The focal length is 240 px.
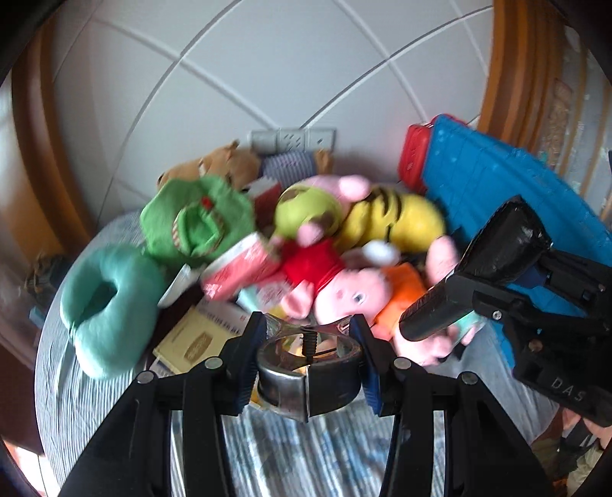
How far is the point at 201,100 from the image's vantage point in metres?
0.482

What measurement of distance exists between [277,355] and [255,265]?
246 millimetres

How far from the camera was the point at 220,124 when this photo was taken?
548mm

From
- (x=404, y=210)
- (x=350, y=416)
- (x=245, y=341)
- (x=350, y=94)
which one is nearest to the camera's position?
(x=245, y=341)

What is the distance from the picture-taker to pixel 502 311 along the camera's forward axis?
0.271ft

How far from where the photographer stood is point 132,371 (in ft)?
0.930

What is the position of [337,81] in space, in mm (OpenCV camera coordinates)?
(93, -506, 527)

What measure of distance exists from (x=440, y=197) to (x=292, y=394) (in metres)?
0.573

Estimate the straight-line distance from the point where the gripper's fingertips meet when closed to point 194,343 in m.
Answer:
0.243

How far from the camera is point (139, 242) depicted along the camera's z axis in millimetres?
508

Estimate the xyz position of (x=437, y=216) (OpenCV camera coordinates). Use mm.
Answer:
(279, -89, 437)

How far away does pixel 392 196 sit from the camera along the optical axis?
44.6 centimetres

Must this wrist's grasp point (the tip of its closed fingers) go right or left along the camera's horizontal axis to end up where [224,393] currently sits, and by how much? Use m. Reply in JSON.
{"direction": "left", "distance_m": 0.027}

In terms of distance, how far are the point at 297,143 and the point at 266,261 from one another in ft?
1.518

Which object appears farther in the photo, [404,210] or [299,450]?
[404,210]

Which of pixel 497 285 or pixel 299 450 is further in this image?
pixel 299 450

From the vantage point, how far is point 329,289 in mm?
332

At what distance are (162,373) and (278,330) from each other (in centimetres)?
27.3

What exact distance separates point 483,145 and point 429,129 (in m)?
0.290

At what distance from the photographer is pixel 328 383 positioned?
0.071 meters

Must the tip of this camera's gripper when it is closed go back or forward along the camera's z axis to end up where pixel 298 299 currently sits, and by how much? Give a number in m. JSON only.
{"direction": "forward", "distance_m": 0.212}

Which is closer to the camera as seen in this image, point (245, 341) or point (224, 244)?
point (245, 341)

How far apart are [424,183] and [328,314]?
0.476 metres

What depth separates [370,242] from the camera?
408 mm

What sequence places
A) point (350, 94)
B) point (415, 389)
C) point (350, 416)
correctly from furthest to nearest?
point (350, 94) > point (350, 416) > point (415, 389)

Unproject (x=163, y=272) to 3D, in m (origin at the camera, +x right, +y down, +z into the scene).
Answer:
(-0.253, 0.024, 0.367)

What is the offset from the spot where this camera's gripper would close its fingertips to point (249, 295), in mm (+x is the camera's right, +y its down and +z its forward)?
(-85, 21, 218)
